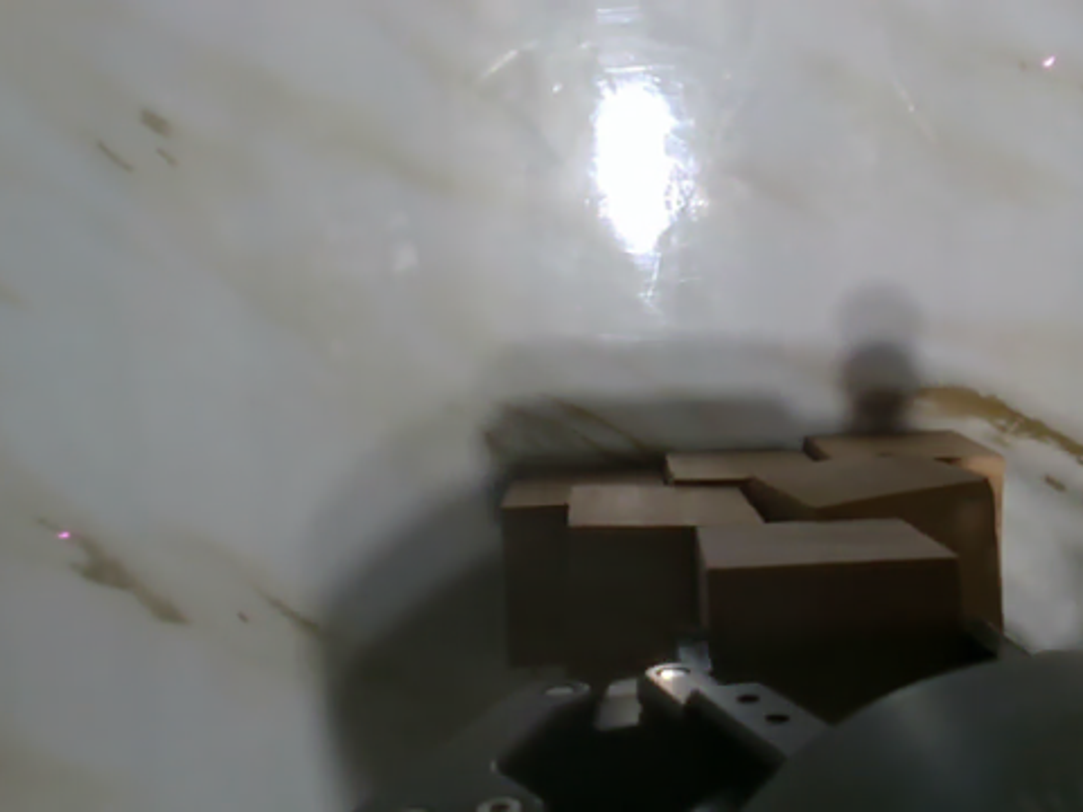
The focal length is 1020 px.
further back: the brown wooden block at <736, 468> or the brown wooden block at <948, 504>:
brown wooden block at <736, 468>
